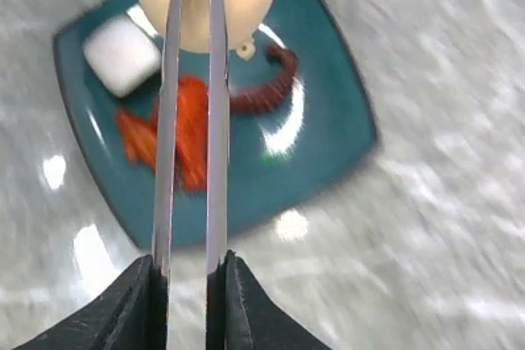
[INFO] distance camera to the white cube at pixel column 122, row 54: 33cm
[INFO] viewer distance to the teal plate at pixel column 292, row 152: 34cm
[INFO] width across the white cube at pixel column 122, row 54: 4cm
